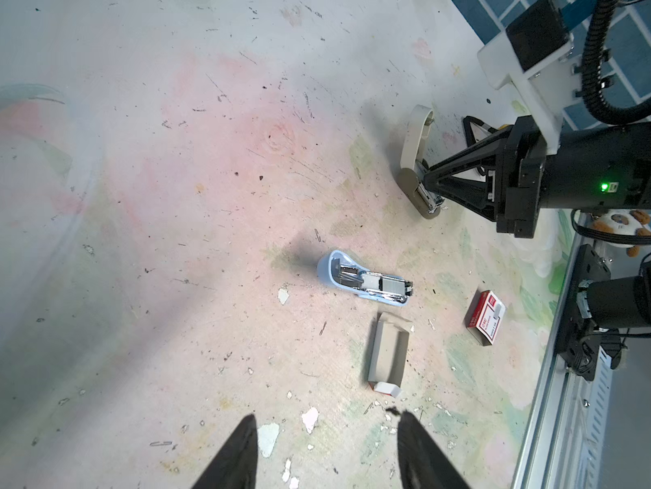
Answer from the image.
- Guess how far the spot at pixel x=507, y=179 is from the lens. In millimeters, please. Tell me briefly.
- Looks like 219 millimeters.
- Guess how far the spot at pixel x=442, y=94 is from the lens. In millimeters, please. Tell me briefly.
- Looks like 401 millimeters.
- Guess how far the spot at pixel x=564, y=239 is from the lens. In millimeters, please. Tell me briefly.
- Looks like 436 millimeters.
- Guess how far the spot at pixel x=273, y=409 is from the lens. In millimeters, please. Tell me briefly.
- Looks like 201 millimeters.
